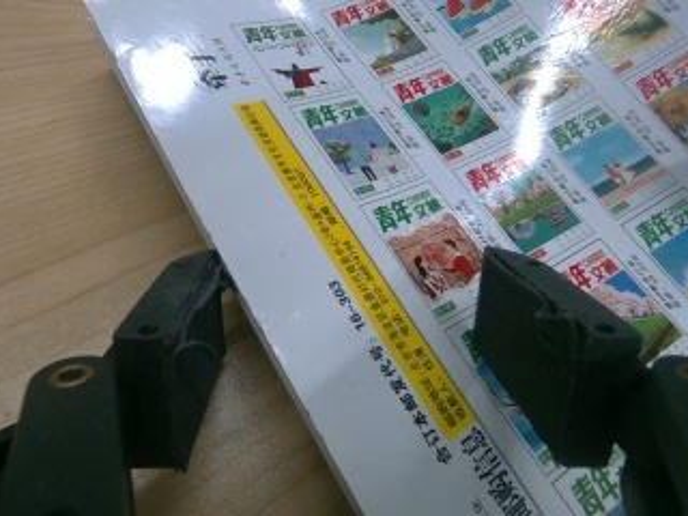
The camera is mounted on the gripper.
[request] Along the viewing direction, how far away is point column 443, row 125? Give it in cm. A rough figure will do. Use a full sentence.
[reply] The distance between the lens and point column 443, row 125 is 14 centimetres.
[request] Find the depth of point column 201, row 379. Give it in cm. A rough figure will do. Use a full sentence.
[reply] The range from the camera to point column 201, row 379 is 8 centimetres.
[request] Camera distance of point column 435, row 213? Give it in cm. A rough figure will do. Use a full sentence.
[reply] The range from the camera to point column 435, row 213 is 11 centimetres.
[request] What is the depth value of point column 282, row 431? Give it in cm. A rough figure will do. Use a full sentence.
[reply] Relative to the camera, point column 282, row 431 sits at a depth of 11 centimetres.
